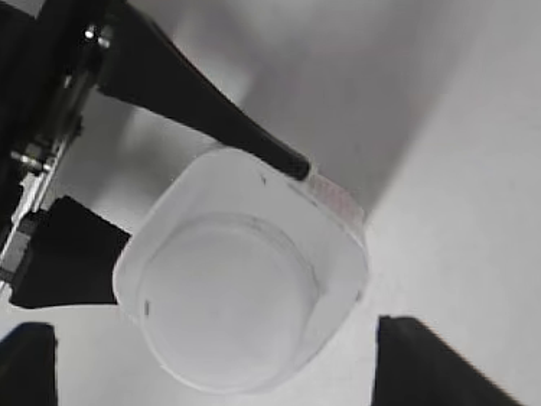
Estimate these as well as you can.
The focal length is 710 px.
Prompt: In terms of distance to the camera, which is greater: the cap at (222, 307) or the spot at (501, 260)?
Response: The spot at (501, 260)

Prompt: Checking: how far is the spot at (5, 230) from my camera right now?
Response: 213 millimeters

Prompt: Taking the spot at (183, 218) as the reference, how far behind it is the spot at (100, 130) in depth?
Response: 114 millimeters

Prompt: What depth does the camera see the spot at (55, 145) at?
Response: 194 millimeters

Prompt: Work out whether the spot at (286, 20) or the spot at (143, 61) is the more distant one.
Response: The spot at (286, 20)

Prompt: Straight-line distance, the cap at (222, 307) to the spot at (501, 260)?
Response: 151 millimeters

